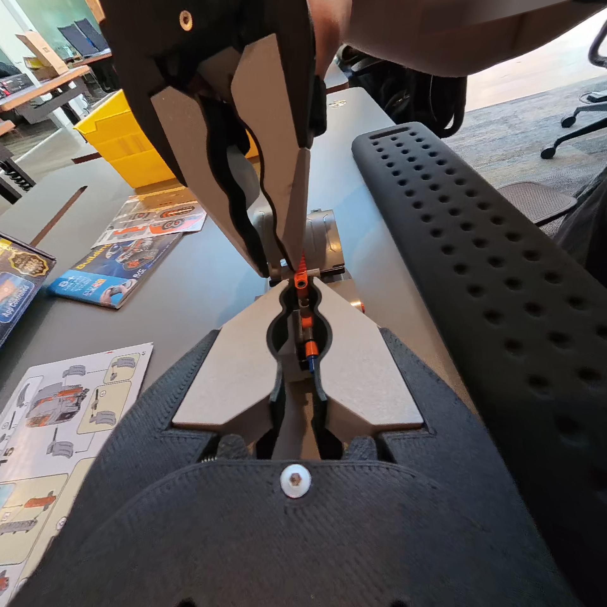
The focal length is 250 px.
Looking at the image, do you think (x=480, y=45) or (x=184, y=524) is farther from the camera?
(x=480, y=45)

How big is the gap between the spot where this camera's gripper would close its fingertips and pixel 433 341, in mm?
104

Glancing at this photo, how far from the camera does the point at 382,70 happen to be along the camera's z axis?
2.614 feet

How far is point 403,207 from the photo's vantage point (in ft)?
0.798

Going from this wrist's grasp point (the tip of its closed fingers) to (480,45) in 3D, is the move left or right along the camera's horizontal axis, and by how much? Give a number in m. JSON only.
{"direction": "right", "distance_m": 0.146}

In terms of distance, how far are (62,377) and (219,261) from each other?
0.566 feet

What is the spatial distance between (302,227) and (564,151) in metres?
2.042

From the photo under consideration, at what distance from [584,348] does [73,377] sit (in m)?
0.364

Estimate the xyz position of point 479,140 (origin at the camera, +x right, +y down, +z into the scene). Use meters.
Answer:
(1.120, -1.038, 1.622)

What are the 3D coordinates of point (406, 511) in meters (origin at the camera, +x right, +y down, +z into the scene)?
(0.018, 0.038, 0.046)

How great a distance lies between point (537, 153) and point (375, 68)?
1261mm

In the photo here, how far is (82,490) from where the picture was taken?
5.3 centimetres

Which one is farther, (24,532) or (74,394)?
(74,394)

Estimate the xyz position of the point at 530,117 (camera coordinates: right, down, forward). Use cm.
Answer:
(148.0, -120.9, 165.8)

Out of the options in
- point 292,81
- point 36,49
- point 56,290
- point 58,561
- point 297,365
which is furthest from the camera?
point 36,49

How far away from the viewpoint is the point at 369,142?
13.28 inches

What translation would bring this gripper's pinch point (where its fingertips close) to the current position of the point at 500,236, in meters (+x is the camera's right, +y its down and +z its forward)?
(0.153, -0.038, 0.044)

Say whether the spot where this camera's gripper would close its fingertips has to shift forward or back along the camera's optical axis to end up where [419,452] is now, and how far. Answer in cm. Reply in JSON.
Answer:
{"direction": "back", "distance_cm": 9.4}

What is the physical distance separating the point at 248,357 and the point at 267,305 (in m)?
0.031

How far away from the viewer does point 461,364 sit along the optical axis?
0.522 feet

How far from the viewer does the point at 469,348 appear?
6.15 inches

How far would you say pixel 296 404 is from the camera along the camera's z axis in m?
0.172

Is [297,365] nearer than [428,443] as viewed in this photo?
No

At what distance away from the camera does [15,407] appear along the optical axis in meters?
0.214

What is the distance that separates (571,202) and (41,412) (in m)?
0.668

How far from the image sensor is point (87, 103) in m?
3.838

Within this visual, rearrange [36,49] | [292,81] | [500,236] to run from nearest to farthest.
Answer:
[292,81] → [500,236] → [36,49]
